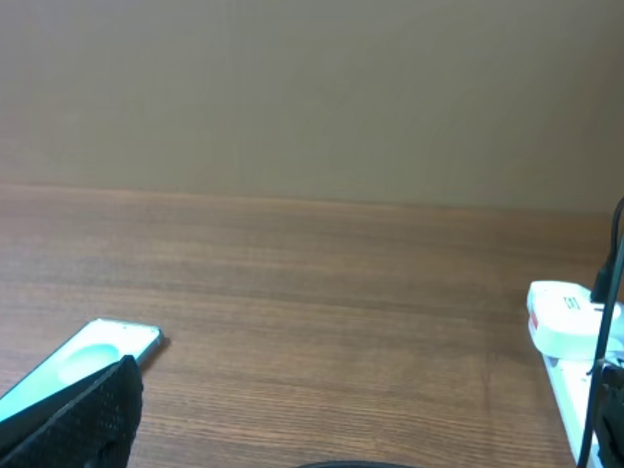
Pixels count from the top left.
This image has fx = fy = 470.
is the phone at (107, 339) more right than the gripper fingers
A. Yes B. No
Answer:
B. No
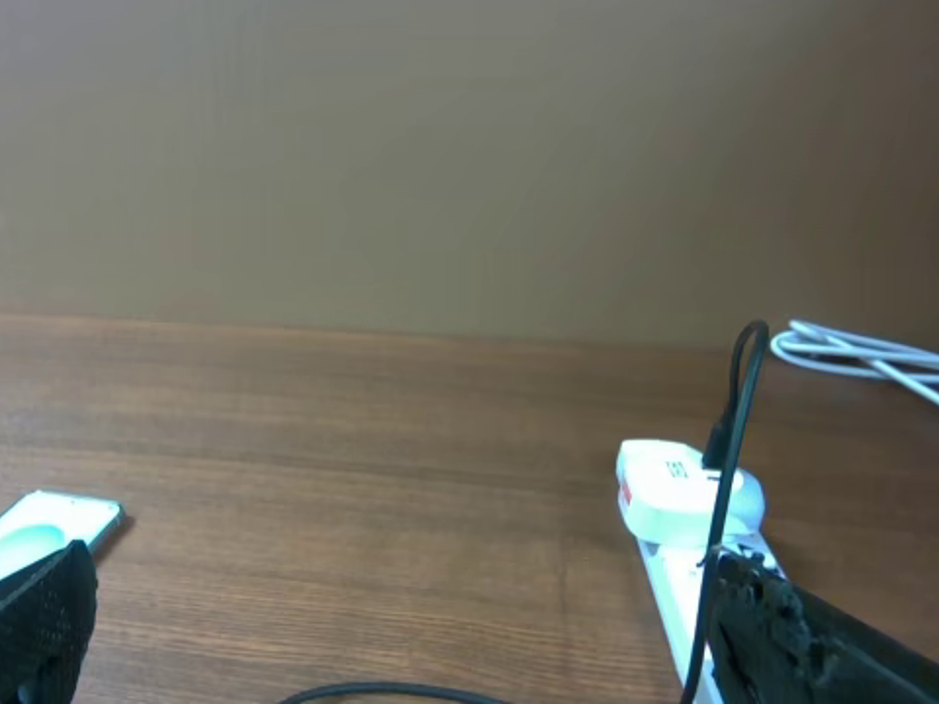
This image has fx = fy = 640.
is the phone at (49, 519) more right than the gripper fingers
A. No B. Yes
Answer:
A. No
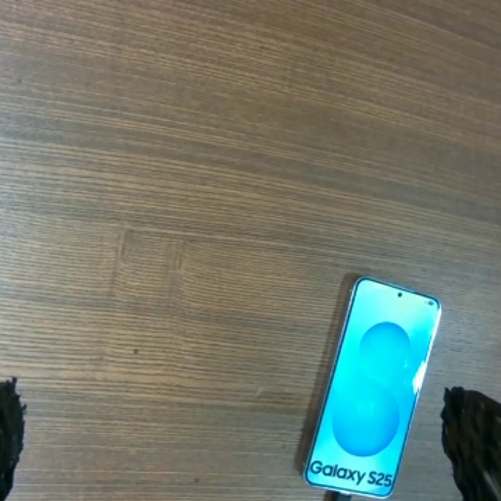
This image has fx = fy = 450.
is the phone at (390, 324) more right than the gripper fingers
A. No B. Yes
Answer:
B. Yes
